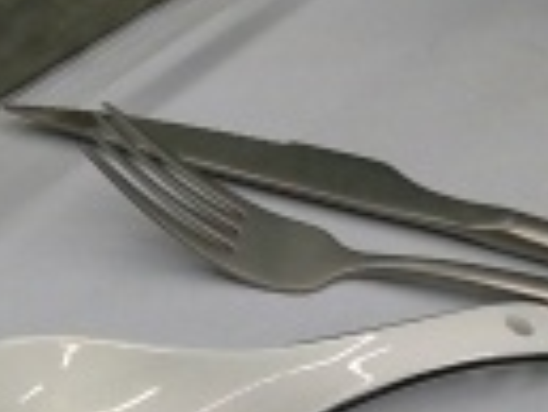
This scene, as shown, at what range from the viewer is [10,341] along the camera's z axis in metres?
0.161

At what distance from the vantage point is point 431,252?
0.217 meters

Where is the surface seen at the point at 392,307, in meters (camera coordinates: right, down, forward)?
(0.026, 0.023, 0.201)

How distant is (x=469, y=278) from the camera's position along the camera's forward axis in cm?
20.6

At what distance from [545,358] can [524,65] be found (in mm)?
128

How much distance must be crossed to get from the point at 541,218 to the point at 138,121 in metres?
0.104

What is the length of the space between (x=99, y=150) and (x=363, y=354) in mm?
88

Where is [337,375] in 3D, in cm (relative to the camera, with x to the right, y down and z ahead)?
(1.2, 3.2, 17.1)

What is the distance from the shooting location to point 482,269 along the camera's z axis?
8.17 inches

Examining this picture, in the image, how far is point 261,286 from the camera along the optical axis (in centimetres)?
20.2

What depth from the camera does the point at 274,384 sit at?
17.1 centimetres

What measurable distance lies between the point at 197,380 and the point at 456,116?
125mm

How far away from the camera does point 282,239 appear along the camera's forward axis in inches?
8.32

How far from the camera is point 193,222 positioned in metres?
0.210

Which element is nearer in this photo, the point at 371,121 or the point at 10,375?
the point at 10,375

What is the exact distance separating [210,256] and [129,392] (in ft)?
0.138

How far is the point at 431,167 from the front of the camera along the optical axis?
9.52 inches

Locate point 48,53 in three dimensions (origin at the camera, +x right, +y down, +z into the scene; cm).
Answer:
(-5.9, -4.0, 25.1)

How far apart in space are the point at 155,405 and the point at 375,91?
13.0cm
